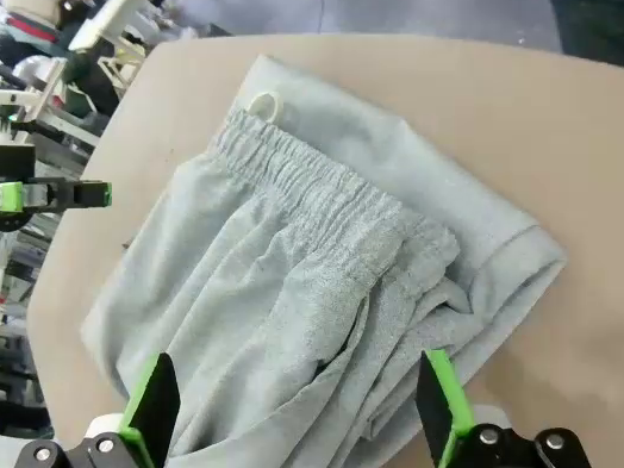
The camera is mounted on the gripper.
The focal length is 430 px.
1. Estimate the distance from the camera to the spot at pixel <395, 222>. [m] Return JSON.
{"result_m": 0.224}
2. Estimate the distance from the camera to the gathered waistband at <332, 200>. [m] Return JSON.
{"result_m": 0.254}
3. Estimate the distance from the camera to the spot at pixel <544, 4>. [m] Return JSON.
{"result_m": 1.201}
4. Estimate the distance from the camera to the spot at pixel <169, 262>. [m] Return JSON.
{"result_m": 0.323}
